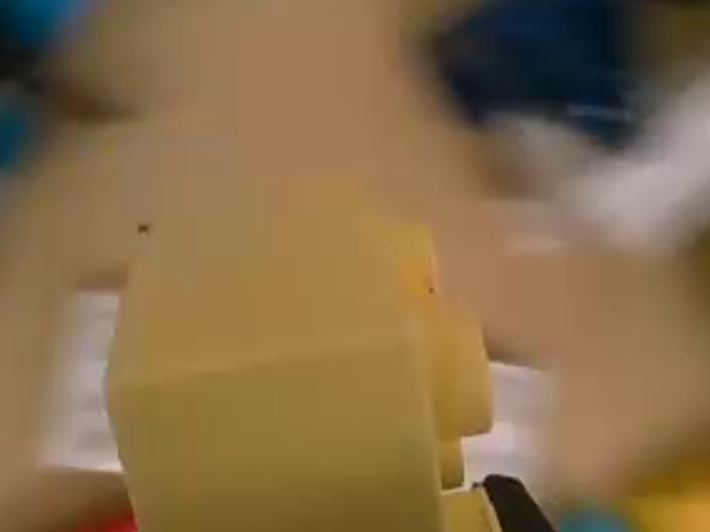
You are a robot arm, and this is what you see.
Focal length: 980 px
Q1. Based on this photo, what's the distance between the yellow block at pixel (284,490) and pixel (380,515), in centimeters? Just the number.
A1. 0.6

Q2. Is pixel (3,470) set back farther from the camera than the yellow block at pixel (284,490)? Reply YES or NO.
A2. YES

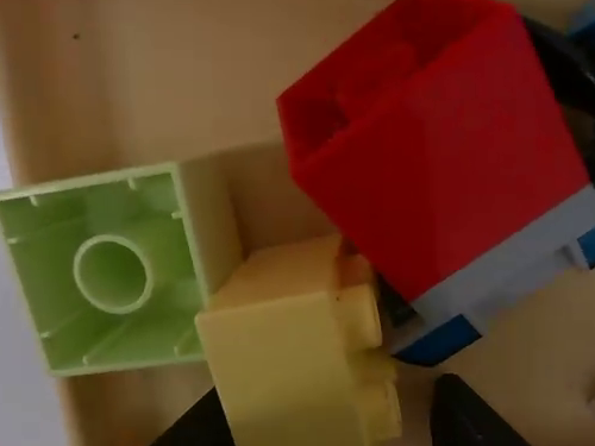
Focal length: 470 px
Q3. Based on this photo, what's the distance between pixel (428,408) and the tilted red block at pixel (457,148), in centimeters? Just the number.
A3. 6.5

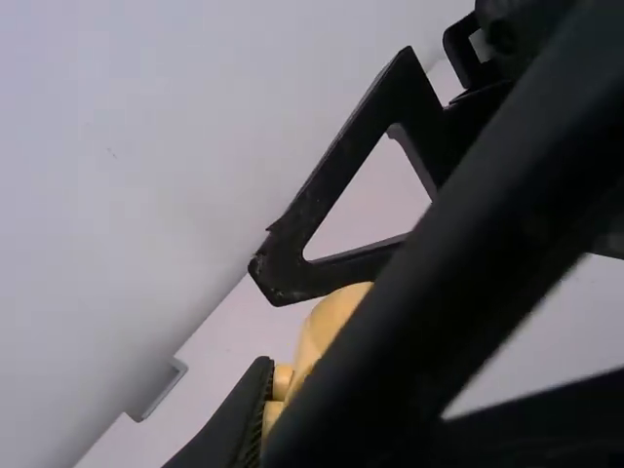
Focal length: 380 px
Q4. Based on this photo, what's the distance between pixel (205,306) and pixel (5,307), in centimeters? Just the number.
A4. 19.7

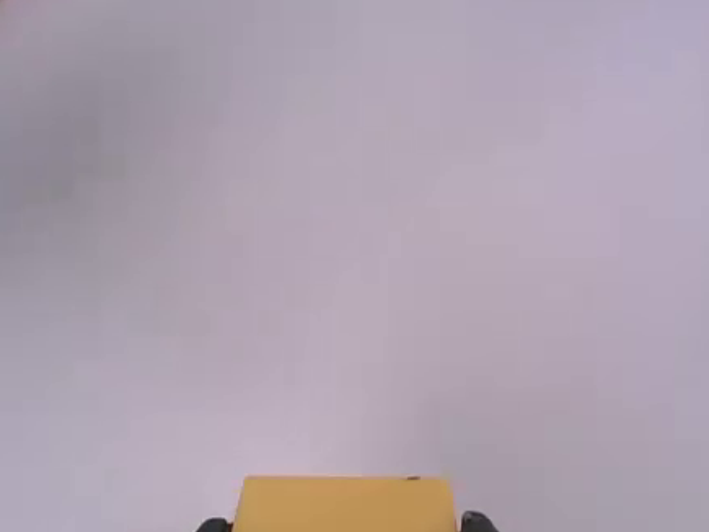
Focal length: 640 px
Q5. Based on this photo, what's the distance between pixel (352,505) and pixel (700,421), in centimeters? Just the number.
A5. 22.3

